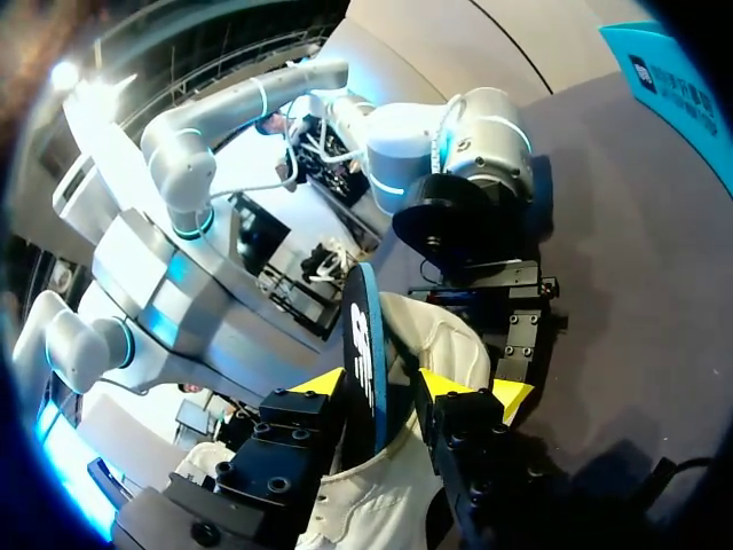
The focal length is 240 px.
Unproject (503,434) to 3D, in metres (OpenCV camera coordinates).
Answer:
(0.041, 0.052, 0.062)

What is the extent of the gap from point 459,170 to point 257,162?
10.441 feet

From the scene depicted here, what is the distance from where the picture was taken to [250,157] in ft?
8.06

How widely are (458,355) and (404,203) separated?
0.10 metres

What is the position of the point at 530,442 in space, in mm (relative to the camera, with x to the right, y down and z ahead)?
(99, 108, 112)

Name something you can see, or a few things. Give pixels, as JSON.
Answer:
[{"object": "insole", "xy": [364, 332]}]

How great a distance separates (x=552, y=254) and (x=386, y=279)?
282 mm

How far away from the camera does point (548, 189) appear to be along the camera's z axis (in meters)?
0.24

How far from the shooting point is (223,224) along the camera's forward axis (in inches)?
21.05

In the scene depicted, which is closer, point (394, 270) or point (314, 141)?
point (394, 270)

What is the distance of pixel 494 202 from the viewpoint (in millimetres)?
151

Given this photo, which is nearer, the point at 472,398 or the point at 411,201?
the point at 472,398

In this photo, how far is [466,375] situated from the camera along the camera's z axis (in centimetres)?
12.0

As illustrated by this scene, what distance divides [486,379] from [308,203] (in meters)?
3.15

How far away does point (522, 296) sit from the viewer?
0.429 ft

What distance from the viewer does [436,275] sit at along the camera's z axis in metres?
0.32

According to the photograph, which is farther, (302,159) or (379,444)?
(302,159)

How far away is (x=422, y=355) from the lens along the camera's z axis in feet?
0.37
